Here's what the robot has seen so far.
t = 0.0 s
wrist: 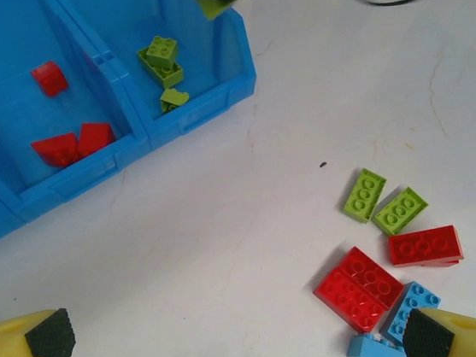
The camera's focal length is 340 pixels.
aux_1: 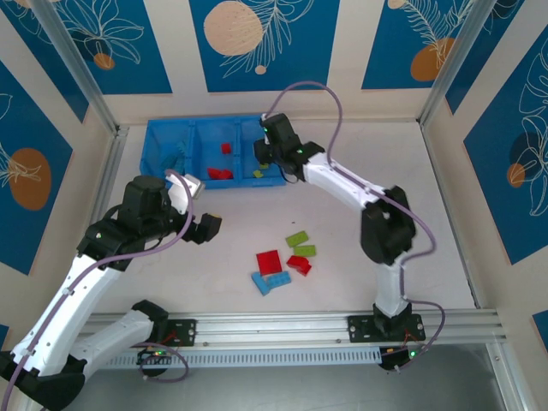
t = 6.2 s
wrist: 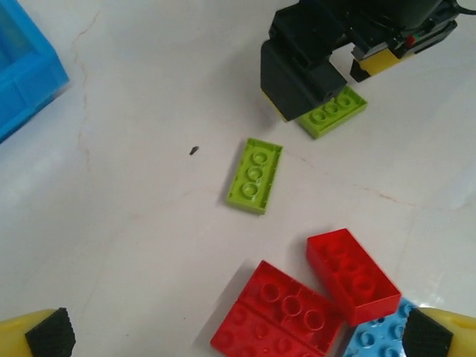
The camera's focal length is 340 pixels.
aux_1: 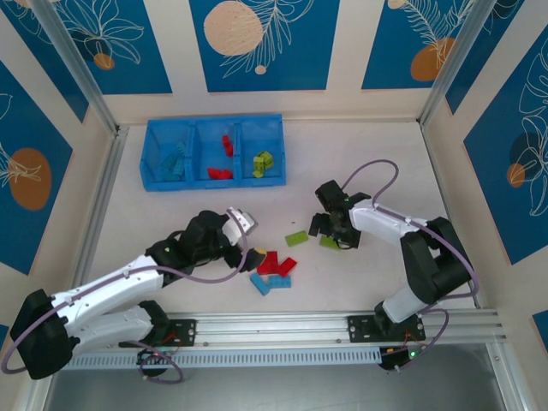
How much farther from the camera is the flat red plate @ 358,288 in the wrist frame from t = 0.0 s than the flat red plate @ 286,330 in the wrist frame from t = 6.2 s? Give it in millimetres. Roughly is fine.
134 millimeters.
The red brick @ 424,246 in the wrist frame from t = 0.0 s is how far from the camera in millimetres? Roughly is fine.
349 millimeters.
